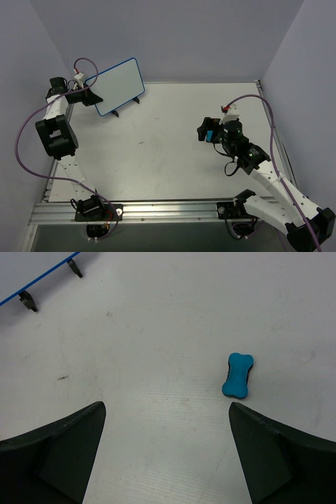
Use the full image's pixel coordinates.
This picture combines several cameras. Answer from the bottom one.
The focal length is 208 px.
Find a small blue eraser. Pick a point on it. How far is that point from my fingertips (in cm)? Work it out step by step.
Where the fingertips would meet: at (162, 403), depth ≈ 14.9 cm
Small blue eraser: at (237, 375), depth ≈ 32.0 cm
Forward = object depth - fingertip depth = 32.0 - 14.9 = 17.1 cm
Right of the fingertips ≈ 11.2 cm
Down from the fingertips ≈ -2.1 cm
Straight-line distance = √(forward² + right² + down²) = √(17.1² + 11.2² + (-2.1)²) = 20.5 cm
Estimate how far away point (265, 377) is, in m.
0.328
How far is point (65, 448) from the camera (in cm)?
9.4
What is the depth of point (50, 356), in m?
0.466
